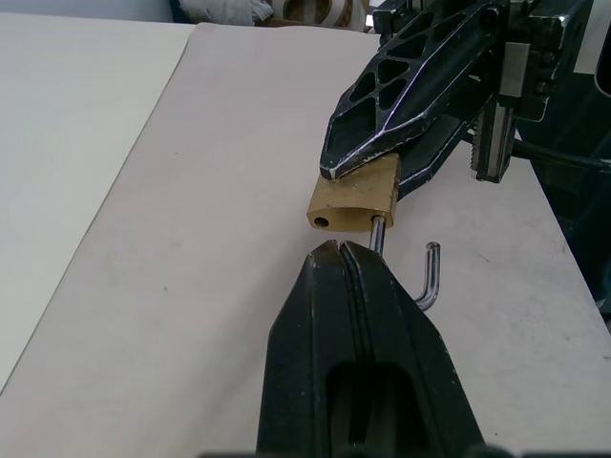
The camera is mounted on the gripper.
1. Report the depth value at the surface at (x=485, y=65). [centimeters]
11.7 centimeters or so.
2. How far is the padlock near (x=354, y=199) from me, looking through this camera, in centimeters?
I'd estimate 10.7 centimeters.
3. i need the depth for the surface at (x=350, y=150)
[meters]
Maybe 0.106 meters.
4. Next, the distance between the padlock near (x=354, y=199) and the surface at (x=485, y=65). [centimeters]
The distance is about 6.2 centimeters.
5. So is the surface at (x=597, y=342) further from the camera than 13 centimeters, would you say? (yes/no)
Yes
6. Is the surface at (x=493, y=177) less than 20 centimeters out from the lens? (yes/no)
Yes
